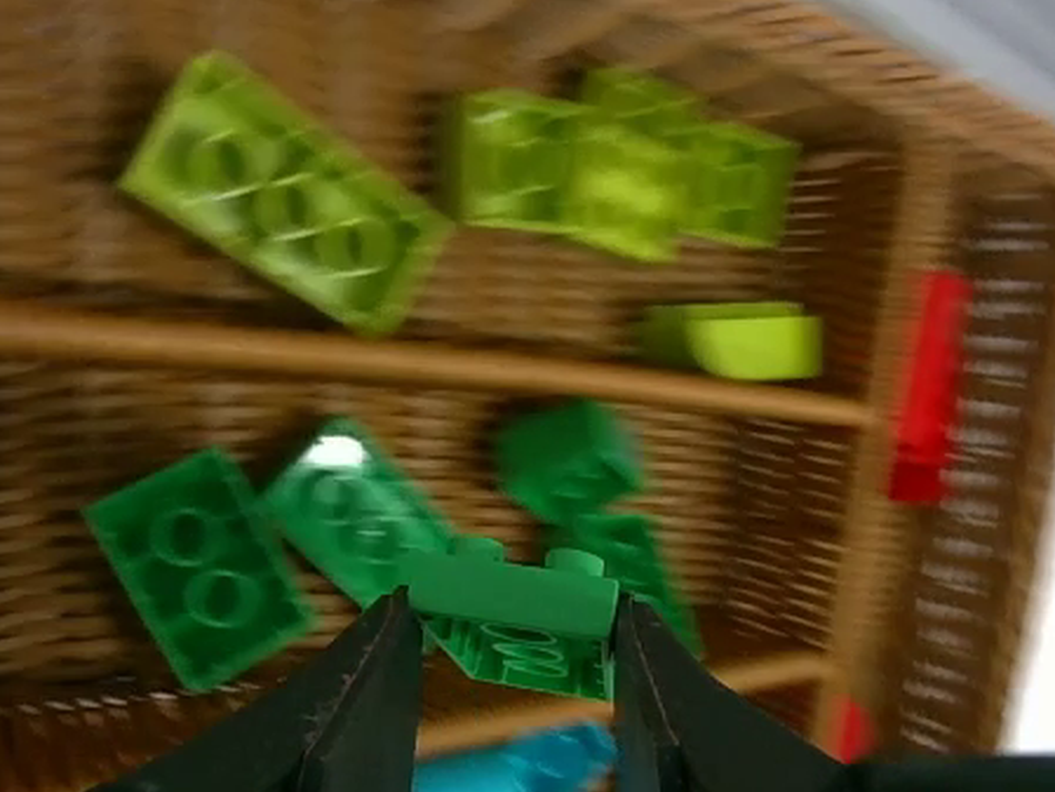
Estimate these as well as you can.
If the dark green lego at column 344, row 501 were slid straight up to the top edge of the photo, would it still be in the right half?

no

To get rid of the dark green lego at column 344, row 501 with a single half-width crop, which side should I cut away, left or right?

left

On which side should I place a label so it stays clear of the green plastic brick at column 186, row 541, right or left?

right

